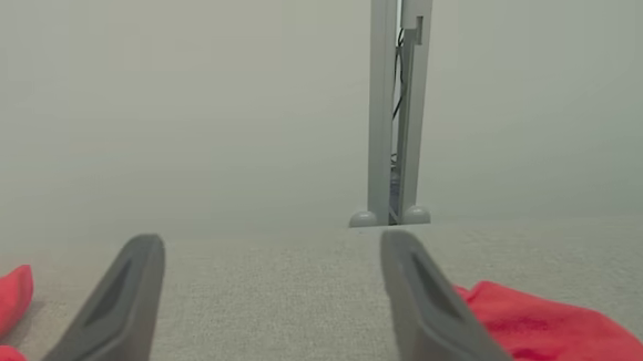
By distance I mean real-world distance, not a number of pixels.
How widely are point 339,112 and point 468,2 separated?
204 millimetres

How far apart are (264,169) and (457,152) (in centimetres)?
26.6

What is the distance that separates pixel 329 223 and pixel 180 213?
0.215 metres

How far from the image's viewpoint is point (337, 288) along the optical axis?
1.275 ft

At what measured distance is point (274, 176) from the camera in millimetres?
755

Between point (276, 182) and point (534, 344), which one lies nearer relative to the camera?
point (534, 344)

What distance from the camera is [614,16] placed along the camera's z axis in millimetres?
699

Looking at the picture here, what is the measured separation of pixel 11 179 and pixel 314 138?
42.7 centimetres

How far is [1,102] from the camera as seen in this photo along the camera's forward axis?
68.8 cm

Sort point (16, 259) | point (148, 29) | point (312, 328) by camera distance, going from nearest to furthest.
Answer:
1. point (312, 328)
2. point (16, 259)
3. point (148, 29)

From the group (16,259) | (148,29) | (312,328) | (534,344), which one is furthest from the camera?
(148,29)

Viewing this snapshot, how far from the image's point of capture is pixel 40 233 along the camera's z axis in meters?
0.765

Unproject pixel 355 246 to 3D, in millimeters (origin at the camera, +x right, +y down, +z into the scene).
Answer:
(28, 55, 452)

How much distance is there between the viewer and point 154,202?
29.86 inches

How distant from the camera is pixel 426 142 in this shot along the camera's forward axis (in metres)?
0.761

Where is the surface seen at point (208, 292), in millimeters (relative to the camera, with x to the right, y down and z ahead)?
(-82, 82, 387)

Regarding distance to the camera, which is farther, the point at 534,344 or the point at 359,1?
the point at 359,1

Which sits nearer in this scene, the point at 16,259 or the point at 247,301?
the point at 247,301

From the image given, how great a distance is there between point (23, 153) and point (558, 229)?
659 millimetres

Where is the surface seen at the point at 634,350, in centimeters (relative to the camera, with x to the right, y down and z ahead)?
(14.1, 7.7, 24.9)

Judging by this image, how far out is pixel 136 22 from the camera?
26.07 inches

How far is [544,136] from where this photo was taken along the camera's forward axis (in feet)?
2.494

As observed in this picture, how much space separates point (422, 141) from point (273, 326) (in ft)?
1.537
